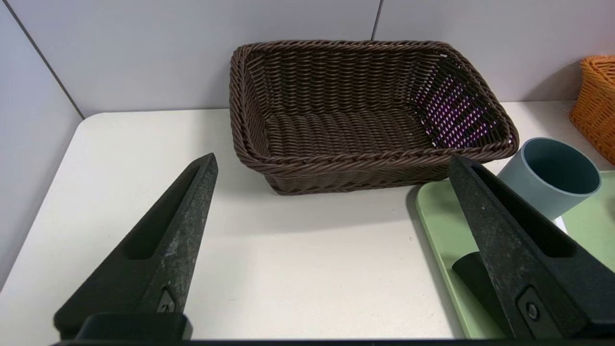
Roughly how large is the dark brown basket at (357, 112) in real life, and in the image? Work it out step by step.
Physical span ≈ 29.7 cm
Edges: (231, 121), (499, 104)
Span in pixels = √((499 − 231)² + (121 − 104)²) = 269 px
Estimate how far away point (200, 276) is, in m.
0.309
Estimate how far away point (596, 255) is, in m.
0.348
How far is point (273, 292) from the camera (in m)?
0.303
